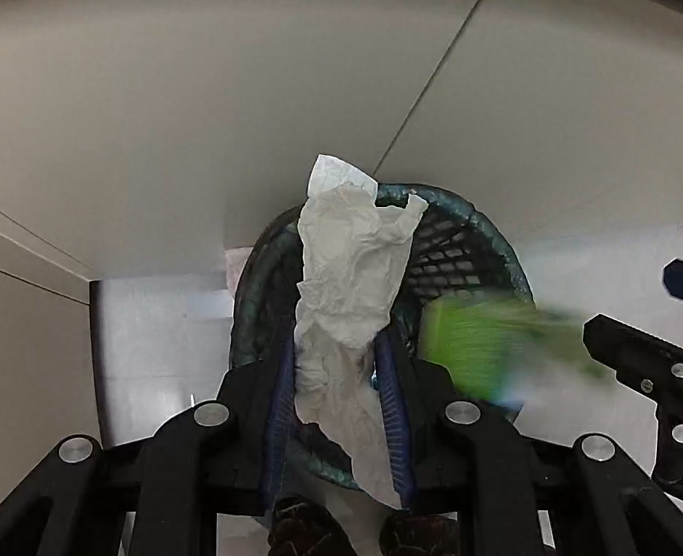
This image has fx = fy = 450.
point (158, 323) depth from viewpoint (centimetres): 83
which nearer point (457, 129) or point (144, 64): point (144, 64)
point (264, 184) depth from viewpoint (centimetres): 40
